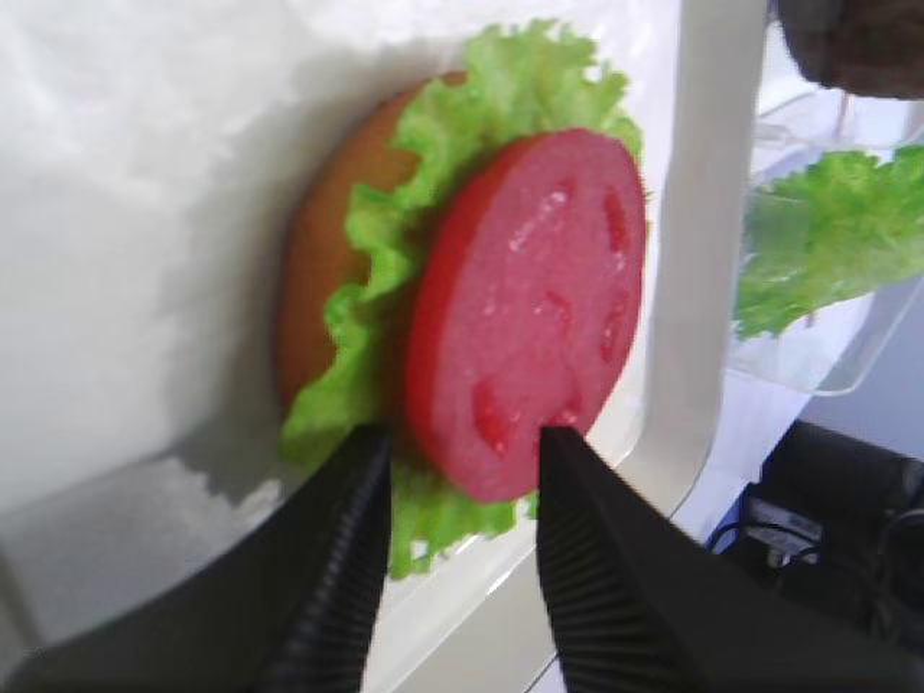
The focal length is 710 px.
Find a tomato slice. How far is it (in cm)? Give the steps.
Pixel: (527, 311)
Edges: (466, 491), (588, 133)
Apparent span = √((588 − 466)² + (491 − 133)²) = 378 px
Real span ≈ 7.3 cm
Depth = focal length × real span / apparent span = 710 × 7.3 / 378 = 13.7 cm
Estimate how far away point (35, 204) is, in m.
0.095
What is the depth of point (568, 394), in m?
0.161
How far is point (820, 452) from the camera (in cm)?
51.4
